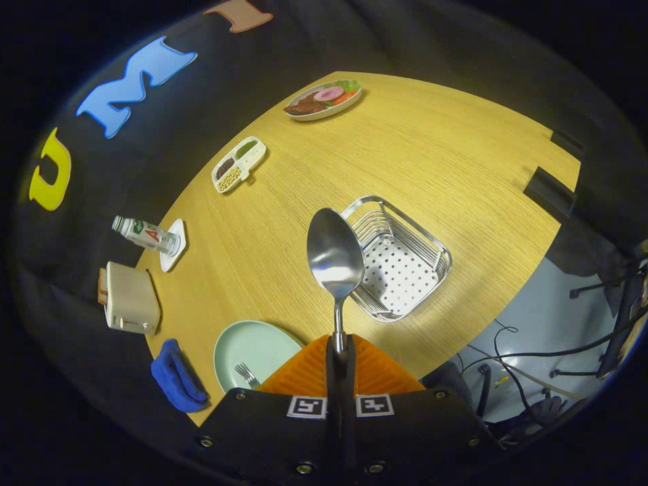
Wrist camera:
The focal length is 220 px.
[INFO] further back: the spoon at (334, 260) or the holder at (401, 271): the holder
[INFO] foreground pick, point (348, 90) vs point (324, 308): point (324, 308)
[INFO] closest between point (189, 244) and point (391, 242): point (391, 242)
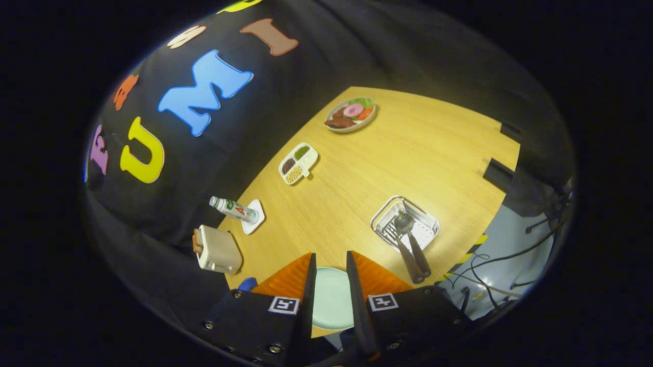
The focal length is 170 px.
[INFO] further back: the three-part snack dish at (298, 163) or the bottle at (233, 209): the three-part snack dish
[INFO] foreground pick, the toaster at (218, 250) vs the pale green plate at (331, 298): the pale green plate
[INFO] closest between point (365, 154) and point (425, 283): point (425, 283)
